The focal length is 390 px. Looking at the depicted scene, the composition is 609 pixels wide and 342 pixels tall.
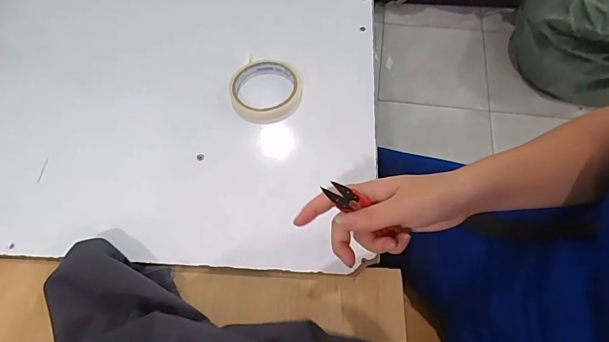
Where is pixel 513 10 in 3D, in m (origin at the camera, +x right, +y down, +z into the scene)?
(0.871, -0.671, 1.610)

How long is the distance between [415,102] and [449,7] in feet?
1.639

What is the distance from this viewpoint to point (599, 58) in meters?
1.244

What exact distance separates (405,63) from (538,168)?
49.53 inches

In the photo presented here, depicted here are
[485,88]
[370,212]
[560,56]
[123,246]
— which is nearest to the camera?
[370,212]

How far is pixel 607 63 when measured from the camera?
1246 millimetres

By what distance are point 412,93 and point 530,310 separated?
3.890 feet

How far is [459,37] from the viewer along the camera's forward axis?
1.571 m

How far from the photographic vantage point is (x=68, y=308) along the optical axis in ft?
1.234

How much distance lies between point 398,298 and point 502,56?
4.748ft

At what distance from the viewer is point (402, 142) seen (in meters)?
1.449

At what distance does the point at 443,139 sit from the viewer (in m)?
1.440

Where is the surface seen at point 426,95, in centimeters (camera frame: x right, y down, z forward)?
(45.8, -28.6, 144.9)

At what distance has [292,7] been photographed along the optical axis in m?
1.223

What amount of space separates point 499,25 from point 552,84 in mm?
375

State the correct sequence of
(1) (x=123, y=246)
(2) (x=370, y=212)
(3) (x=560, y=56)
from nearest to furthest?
(2) (x=370, y=212) → (1) (x=123, y=246) → (3) (x=560, y=56)

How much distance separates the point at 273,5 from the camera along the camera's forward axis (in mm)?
1197

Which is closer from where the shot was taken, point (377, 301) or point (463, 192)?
point (463, 192)

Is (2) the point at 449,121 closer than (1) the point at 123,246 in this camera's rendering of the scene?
No

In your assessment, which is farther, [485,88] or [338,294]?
[485,88]

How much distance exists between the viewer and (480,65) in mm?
1516

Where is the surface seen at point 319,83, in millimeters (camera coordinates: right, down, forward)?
(56, -322, 1422)

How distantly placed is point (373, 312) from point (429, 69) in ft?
4.265
